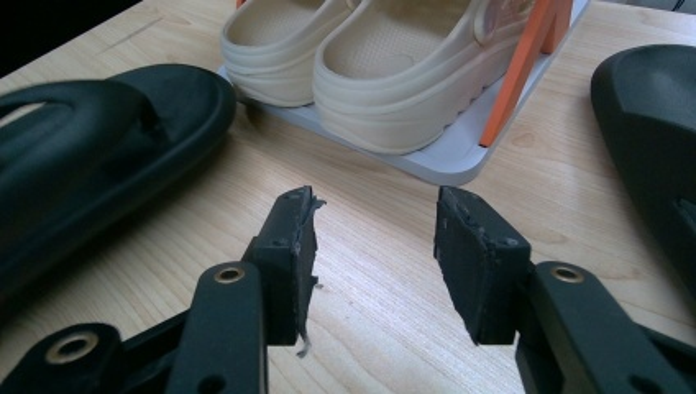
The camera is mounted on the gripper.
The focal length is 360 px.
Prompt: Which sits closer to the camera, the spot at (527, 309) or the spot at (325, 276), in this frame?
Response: spot at (527, 309)

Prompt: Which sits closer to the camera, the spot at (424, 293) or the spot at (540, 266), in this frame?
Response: spot at (540, 266)

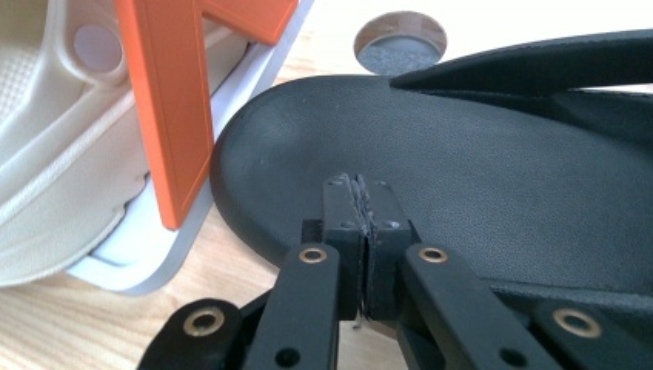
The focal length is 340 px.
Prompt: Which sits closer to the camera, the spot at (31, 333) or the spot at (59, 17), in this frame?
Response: spot at (59, 17)

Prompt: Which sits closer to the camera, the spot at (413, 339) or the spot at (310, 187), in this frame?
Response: spot at (413, 339)

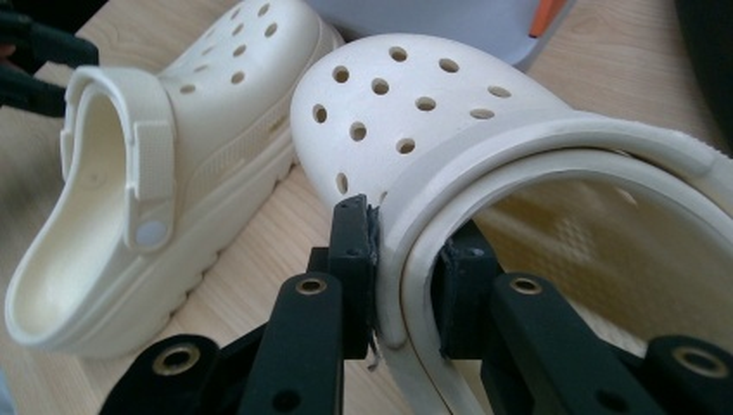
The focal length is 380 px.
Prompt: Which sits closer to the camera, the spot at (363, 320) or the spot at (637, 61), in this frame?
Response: spot at (363, 320)

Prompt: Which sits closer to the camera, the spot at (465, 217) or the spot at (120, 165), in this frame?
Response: spot at (465, 217)

